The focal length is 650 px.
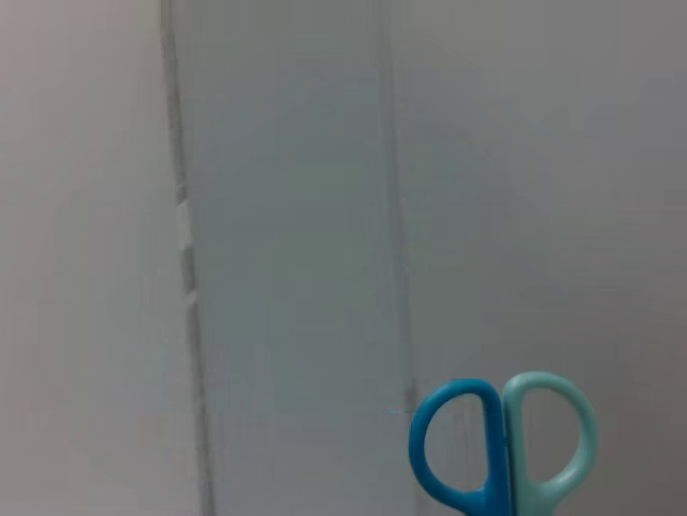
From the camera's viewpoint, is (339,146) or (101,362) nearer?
(339,146)

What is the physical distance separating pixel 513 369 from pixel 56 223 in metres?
0.557

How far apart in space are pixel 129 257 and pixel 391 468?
430mm

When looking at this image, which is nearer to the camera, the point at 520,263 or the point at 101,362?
the point at 520,263

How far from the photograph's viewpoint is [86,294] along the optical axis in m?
0.771

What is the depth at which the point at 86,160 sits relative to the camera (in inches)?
30.63

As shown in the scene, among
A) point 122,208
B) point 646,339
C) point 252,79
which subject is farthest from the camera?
point 122,208

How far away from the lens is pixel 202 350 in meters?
0.840

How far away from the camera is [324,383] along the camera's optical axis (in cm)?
63.2

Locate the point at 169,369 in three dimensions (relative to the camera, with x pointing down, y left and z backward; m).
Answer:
(0.138, 0.230, -0.824)

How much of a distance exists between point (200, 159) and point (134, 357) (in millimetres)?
256

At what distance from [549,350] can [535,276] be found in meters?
0.050

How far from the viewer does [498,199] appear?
0.453m

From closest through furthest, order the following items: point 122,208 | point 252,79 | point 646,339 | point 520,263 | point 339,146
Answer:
point 646,339
point 520,263
point 339,146
point 252,79
point 122,208

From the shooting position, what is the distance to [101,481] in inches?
30.19

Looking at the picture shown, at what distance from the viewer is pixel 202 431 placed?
0.845 metres

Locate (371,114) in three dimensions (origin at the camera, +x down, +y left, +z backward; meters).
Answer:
(-0.123, -0.018, -0.551)

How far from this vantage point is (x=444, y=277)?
19.63 inches

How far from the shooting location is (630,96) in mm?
377

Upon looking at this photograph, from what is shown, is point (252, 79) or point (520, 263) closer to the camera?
point (520, 263)

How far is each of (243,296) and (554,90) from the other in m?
0.445

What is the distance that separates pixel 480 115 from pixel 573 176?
8.7 cm

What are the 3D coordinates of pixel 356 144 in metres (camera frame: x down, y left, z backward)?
(-0.101, -0.005, -0.569)
